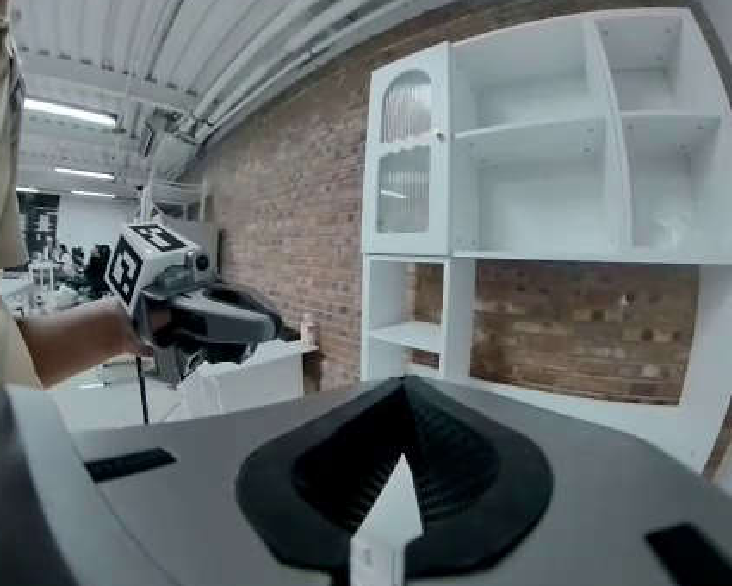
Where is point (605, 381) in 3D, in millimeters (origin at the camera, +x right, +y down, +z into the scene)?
(774, 332, 644)

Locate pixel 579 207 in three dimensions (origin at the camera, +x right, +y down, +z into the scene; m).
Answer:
(0.631, -0.236, 0.585)

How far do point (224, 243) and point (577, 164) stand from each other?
2.751 metres

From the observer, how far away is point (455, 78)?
580 mm

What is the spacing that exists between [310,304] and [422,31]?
163.2cm

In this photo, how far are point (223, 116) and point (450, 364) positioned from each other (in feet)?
8.964

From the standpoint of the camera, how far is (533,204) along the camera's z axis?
0.677m

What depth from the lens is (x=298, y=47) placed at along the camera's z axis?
117.3 centimetres

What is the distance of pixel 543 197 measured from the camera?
652 millimetres

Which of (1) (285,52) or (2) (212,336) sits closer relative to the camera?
(2) (212,336)

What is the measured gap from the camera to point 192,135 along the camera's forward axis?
2366 mm

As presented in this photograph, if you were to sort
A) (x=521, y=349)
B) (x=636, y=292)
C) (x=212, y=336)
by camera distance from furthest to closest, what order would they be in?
(x=521, y=349) > (x=636, y=292) > (x=212, y=336)

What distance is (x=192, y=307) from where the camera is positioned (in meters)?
0.228

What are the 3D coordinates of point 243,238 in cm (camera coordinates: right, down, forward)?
(-105.0, -43.4, 211.3)

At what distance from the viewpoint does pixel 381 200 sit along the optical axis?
76.6 cm

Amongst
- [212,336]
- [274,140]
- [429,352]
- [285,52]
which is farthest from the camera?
[274,140]

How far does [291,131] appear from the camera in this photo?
159.7 centimetres

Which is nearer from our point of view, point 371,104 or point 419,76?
point 419,76

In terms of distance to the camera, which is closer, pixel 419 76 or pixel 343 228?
pixel 419 76

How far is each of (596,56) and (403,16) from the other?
1150mm

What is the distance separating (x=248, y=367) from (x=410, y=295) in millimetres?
833

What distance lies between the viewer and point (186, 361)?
255mm

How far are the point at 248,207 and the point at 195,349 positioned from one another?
2.084 metres
